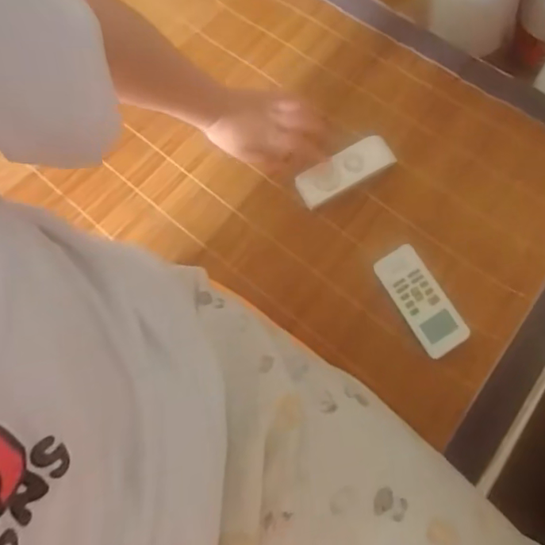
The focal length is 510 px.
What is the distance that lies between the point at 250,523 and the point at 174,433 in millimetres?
88

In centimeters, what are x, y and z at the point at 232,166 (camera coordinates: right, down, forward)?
(-4.6, -14.6, 69.4)

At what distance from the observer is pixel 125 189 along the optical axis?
71.9 cm

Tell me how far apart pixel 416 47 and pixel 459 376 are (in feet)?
1.482

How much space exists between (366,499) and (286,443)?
0.073 m

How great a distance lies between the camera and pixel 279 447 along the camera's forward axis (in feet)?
1.328

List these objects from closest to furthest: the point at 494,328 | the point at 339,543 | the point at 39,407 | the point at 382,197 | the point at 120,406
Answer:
the point at 39,407 → the point at 120,406 → the point at 339,543 → the point at 494,328 → the point at 382,197

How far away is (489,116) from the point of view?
621 millimetres

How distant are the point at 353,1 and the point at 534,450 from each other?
834 millimetres

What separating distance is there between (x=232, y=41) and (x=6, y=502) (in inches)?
27.35

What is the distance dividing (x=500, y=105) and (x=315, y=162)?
265 millimetres

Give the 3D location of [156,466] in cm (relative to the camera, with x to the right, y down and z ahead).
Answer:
(-6.3, 11.1, 35.2)

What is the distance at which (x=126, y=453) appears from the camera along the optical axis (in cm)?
32.6

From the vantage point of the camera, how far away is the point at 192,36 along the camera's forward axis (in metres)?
0.775

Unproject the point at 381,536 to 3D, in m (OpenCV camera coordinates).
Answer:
(0.084, 0.186, 0.392)

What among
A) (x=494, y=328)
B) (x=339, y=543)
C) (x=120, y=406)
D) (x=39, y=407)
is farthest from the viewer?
(x=494, y=328)

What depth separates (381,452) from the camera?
420 millimetres

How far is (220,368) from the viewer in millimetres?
435

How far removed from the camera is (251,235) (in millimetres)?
673

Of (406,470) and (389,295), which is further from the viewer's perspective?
(389,295)

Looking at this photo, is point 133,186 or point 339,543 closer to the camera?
point 339,543

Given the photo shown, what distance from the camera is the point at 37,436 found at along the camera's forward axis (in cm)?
24.2

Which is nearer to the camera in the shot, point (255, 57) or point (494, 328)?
point (494, 328)
